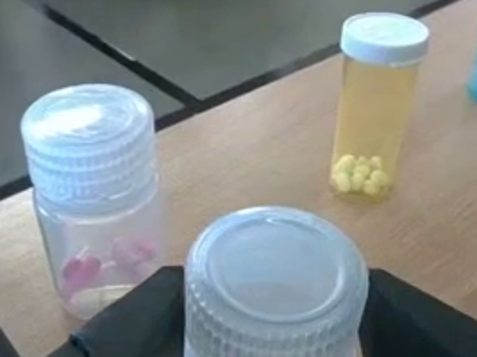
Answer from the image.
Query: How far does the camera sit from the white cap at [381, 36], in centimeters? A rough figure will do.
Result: 18
